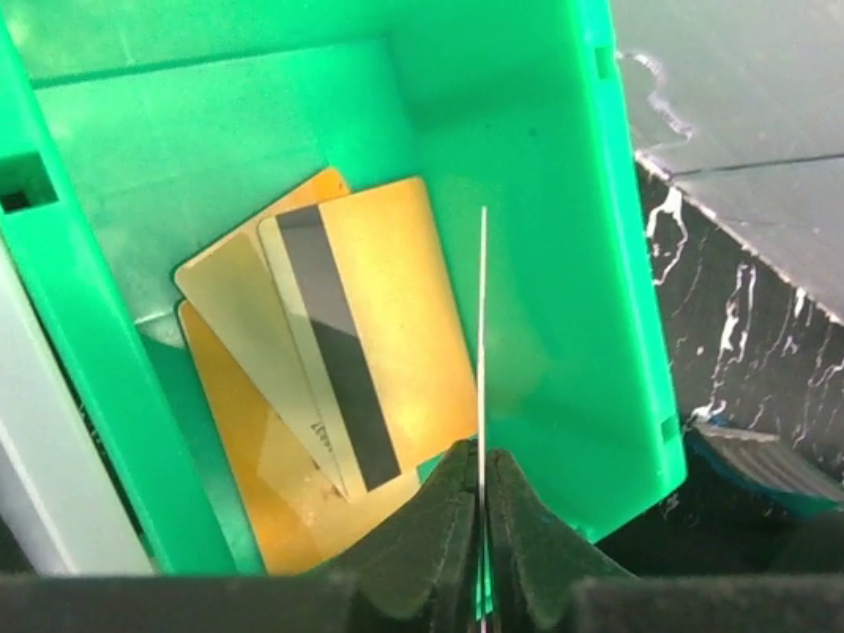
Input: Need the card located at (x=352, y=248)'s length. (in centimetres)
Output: Approximately 7.9 centimeters
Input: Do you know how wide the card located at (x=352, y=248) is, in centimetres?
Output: Approximately 4.9 centimeters
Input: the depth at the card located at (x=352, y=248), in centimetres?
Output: Approximately 18.9 centimeters
